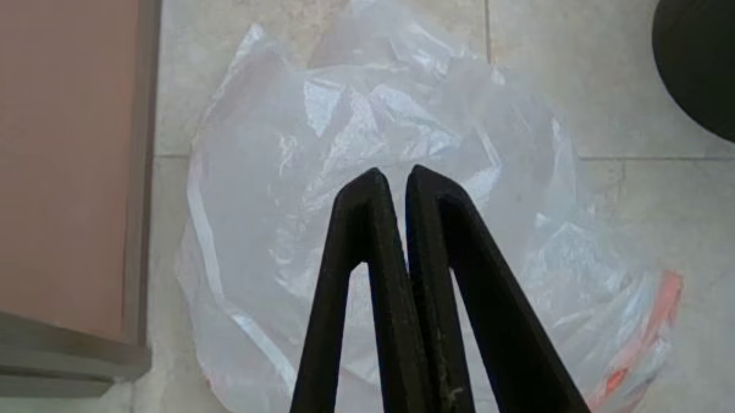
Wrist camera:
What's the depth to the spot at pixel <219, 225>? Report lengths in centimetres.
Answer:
Somewhere near 50.5cm.
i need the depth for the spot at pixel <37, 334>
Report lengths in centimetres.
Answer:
That's 39.3cm.
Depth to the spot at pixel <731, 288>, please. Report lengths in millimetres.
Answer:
Roughly 695mm from the viewpoint.
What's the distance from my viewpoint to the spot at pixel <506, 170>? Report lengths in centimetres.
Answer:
Estimated at 60.7cm.
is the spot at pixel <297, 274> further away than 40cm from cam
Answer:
Yep
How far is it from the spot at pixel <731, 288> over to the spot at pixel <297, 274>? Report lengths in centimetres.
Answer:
Around 39.9cm.
